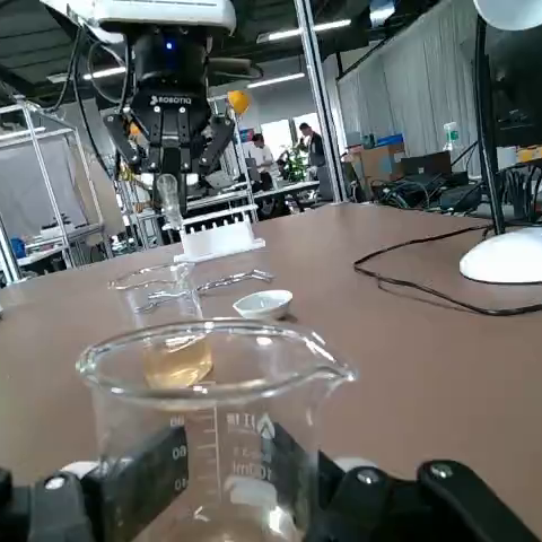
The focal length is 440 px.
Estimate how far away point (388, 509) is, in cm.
10.1
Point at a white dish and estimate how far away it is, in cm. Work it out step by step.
Position in the image: (263, 305)
Edge pixels: (234, 304), (289, 304)
Span in the image = 289 - 234 = 55 px
Actual span ≈ 6.4 cm
Distance from the camera = focal length · actual span / span in the image = 440 · 6.4 / 55 = 51.2 cm
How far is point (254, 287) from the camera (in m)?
0.659
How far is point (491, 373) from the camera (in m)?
0.296
